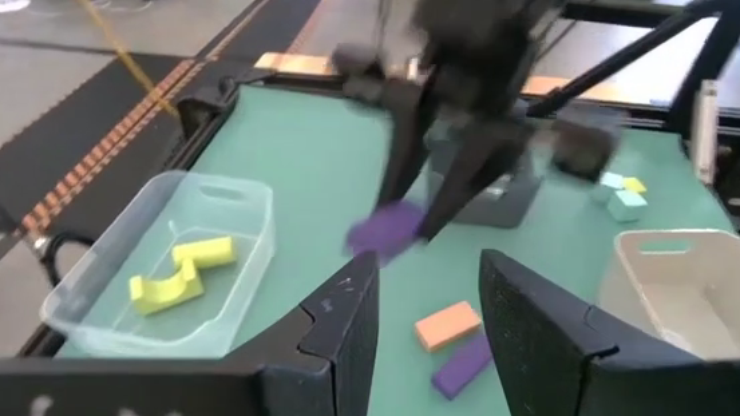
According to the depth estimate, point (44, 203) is 1758mm from the camera.
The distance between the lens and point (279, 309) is 451mm.
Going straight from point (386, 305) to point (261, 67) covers 550mm.
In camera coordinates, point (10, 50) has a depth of 2717mm.
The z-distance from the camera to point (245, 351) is 63mm.
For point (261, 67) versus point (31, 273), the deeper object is point (31, 273).
